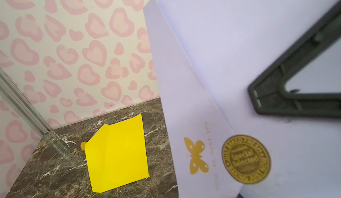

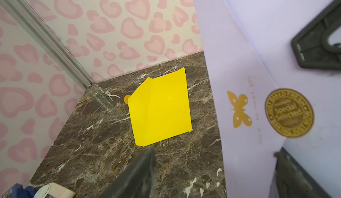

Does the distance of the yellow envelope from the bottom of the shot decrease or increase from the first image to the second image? increase
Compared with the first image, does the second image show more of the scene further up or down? down
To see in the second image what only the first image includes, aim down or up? up
